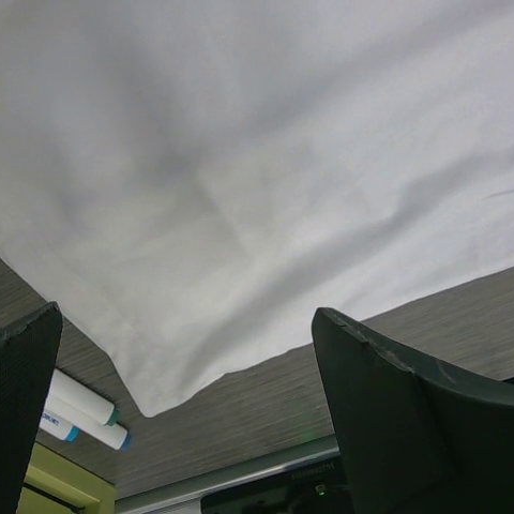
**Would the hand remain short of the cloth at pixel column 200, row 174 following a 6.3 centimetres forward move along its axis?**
No.

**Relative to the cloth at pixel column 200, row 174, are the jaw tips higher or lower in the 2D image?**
Lower.

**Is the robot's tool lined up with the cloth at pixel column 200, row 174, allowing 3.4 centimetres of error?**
Yes.

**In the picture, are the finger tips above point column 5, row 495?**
Yes.

